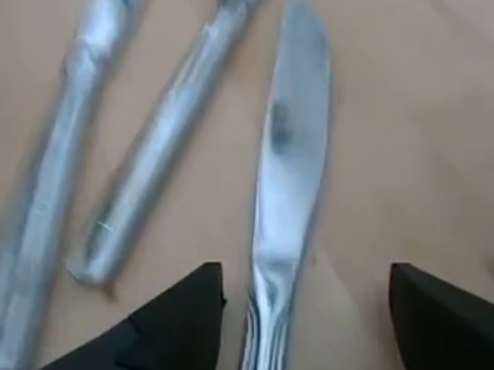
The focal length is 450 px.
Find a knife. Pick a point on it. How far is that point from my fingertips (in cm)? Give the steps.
Where the fingertips would meet: pixel (310, 276), depth ≈ 10.9 cm
Knife: pixel (297, 118), depth ≈ 14.1 cm
Forward = object depth - fingertip depth = 14.1 - 10.9 = 3.2 cm
Right of the fingertips ≈ -0.1 cm
Down from the fingertips ≈ -4.5 cm
Distance = √(forward² + right² + down²) = √(3.2² + (-0.1)² + (-4.5)²) = 5.5 cm
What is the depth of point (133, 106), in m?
0.147
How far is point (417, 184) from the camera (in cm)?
13.2
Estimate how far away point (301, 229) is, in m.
0.122
